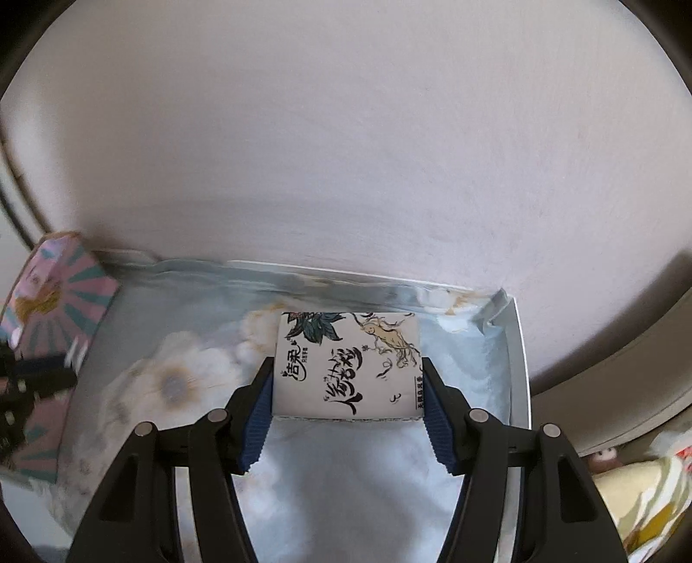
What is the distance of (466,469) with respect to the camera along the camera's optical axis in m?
0.061

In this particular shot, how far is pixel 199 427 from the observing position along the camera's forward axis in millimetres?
66

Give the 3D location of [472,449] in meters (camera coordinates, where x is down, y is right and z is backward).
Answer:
(0.048, 0.039, -0.063)

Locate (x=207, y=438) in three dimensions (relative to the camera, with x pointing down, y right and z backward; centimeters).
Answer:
(4.4, -4.0, -6.2)

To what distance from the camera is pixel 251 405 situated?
0.270 ft

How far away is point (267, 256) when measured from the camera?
23.5 centimetres

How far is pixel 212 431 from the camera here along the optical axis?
0.066 meters

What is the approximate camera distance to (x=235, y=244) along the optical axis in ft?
0.753

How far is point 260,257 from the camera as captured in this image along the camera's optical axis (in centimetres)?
23.8

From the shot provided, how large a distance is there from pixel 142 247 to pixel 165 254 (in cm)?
3.6

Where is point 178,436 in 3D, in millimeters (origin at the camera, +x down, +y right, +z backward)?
(48, -54, -65)

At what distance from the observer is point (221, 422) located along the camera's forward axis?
0.070 m

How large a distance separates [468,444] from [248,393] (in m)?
0.078

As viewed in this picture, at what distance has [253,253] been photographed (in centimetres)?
23.5
